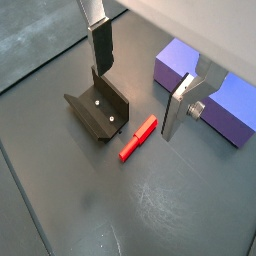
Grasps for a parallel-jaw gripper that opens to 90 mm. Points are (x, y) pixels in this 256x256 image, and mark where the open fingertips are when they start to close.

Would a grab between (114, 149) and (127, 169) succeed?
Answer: No

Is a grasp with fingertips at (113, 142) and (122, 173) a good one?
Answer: No

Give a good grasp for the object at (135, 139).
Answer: [[131, 130], [145, 149]]

